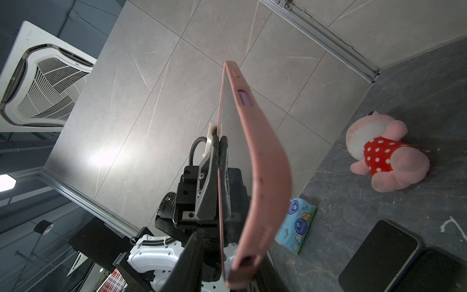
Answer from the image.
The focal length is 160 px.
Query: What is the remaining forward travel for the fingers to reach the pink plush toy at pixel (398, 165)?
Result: around 181 millimeters
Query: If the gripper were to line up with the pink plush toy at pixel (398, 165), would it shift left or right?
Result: right
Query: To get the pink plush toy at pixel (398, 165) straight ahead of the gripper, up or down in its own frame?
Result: down
